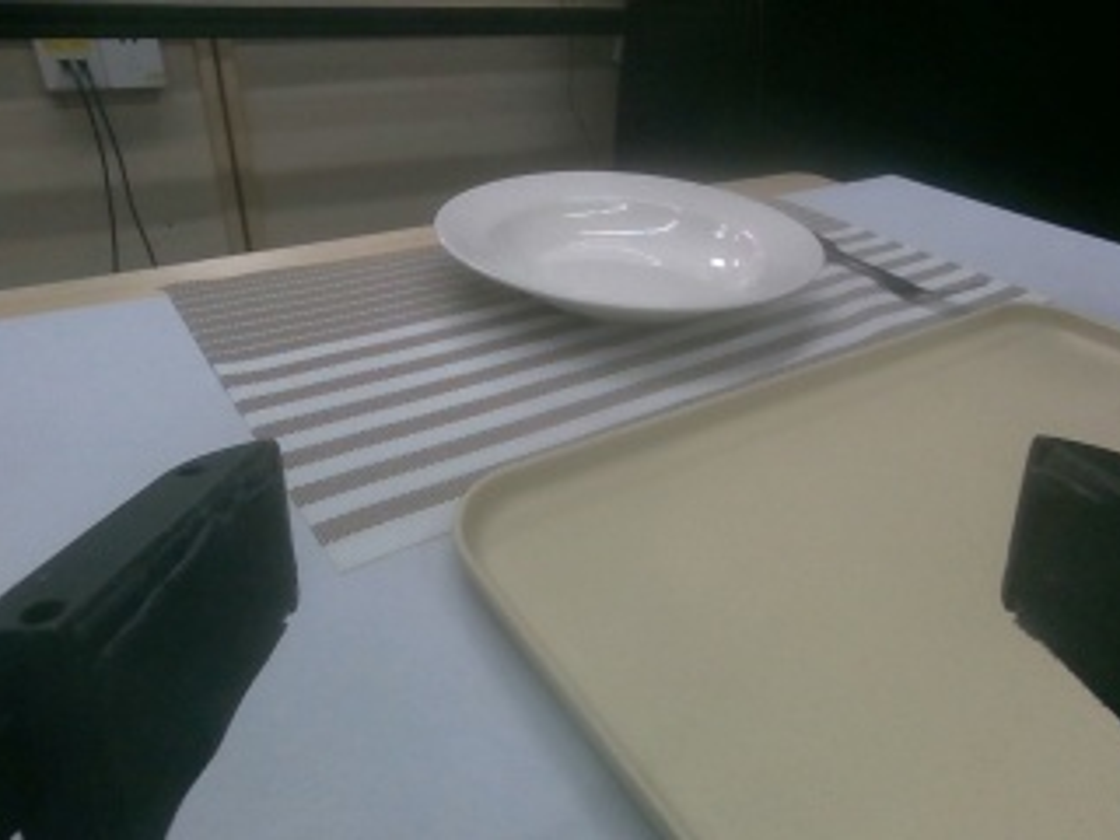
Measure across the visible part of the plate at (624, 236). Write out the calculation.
True size ≈ 20.8 cm
Opposite edges: (442, 245), (820, 245)
Size in the image = 820 − 442 = 378 px
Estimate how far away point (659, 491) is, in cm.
27.9
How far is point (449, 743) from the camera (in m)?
0.192
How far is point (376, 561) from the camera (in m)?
0.245
